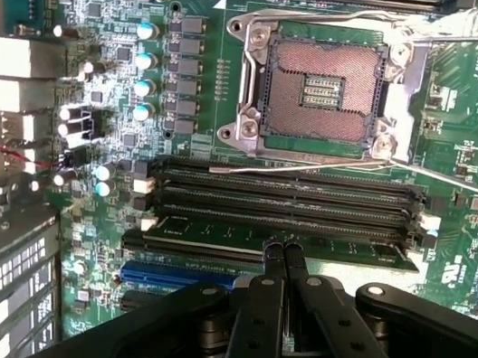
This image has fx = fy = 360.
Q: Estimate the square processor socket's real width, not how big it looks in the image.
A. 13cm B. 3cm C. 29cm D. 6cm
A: D. 6cm
